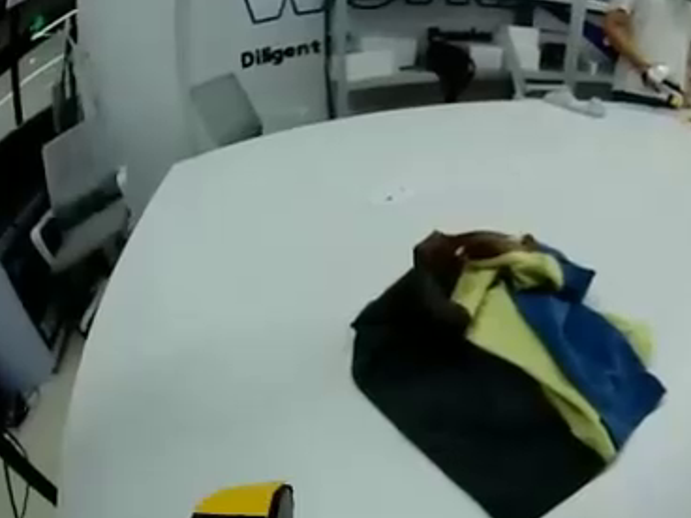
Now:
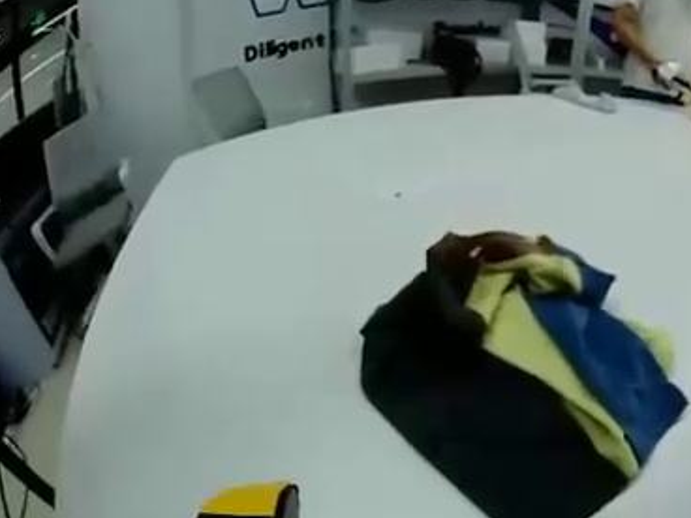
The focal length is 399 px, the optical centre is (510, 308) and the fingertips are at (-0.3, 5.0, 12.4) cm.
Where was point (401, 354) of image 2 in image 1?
[390, 347]
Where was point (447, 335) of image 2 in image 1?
[434, 328]
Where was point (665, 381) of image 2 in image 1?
[643, 371]
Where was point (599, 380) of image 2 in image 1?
[577, 368]
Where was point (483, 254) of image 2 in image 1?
[467, 252]
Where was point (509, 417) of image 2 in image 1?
[492, 404]
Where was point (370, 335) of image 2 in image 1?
[361, 328]
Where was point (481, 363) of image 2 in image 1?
[466, 354]
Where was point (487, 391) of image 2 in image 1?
[471, 380]
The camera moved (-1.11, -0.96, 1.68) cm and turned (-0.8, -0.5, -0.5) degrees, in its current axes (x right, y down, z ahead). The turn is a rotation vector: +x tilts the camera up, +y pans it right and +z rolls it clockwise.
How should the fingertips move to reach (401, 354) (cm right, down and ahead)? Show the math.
Same point in image 1: (390, 347)
Lens distortion: small
Corrected for the turn = (390, 347) rotated by (0.8, 0.5, 0.5) degrees = (394, 340)
Disparity in y = 340 - 354 = -14 px
Pixels from centre = 340 - 308 = 32 px
Depth = (focal length * move down - pixels from centre * move ahead) / disparity = (399 * (-0.96) - 32 * 1.68) / (-14) = (-383.04 - 53.76) / (-14) = -436.8 / (-14) = 31.2 cm
Right of the camera ~ -8.8 cm
Down from the camera ~ 3.7 cm
From the fingertips = (right, down, depth) - fingertips = (-8.8, 3.7, 31.2) - (-0.3, 5.0, 12.4) = (-8.5, -1.3, 18.8) cm
Would closing now pinch that exact spot? no
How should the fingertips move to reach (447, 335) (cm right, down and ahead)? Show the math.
Same point in image 1: (434, 328)
Lens distortion: small
Corrected for the turn = (434, 328) rotated by (0.8, 0.5, 0.5) degrees = (437, 322)
Disparity in y = 322 - 335 = -13 px
Pixels from centre = 322 - 308 = 14 px
Depth = (focal length * move down - pixels from centre * move ahead) / disparity = (399 * (-0.96) - 14 * 1.68) / (-13) = (-383.04 - 23.52) / (-13) = -406.56 / (-13) = 31.3 cm
Right of the camera = (x - centre x) * depth / focal length = (447 - 510) * 31.3 / 399 = -4.9 cm
Down from the camera = (y - centre y) * depth / focal length = (335 - 308) * 31.3 / 399 = 2.1 cm
From the fingertips = (right, down, depth) - fingertips = (-4.9, 2.1, 31.3) - (-0.3, 5.0, 12.4) = (-4.6, -2.9, 18.9) cm
Would closing now pinch that exact spot? no
